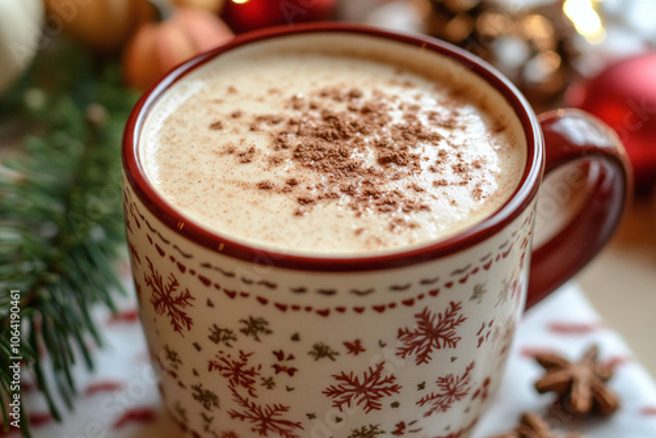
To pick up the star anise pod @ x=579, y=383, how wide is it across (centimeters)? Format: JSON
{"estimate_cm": 2.4}
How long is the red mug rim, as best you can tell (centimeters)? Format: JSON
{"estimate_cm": 8.5}
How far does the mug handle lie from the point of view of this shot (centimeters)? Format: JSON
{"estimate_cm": 28.6}
